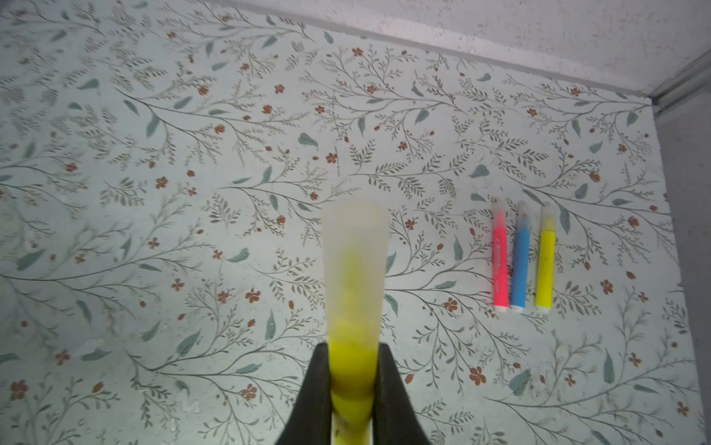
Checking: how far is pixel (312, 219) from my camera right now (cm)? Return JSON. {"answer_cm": 33.3}
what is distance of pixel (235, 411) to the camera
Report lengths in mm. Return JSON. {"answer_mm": 269}
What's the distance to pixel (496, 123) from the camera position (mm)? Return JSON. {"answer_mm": 389}
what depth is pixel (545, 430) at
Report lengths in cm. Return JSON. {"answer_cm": 27.3}
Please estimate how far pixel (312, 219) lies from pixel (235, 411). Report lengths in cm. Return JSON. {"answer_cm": 21.6}
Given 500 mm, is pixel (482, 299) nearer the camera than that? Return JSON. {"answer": true}
